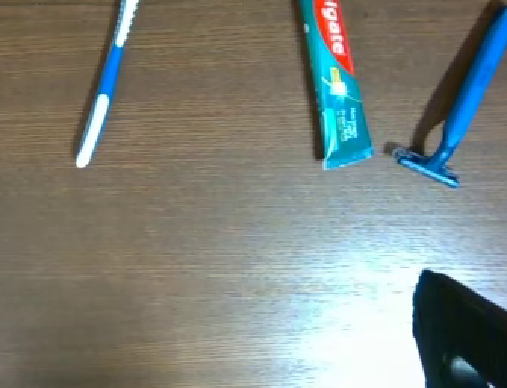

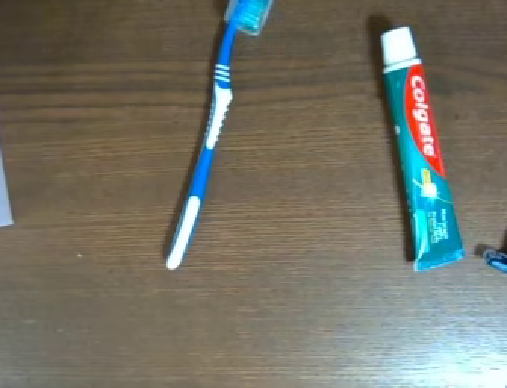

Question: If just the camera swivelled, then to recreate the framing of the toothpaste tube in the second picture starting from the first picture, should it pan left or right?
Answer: left

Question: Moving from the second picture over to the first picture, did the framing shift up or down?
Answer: down

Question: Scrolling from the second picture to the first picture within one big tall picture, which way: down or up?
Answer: down

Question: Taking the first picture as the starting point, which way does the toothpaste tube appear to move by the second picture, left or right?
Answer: right

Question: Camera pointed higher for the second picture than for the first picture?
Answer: yes

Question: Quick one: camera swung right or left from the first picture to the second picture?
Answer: left

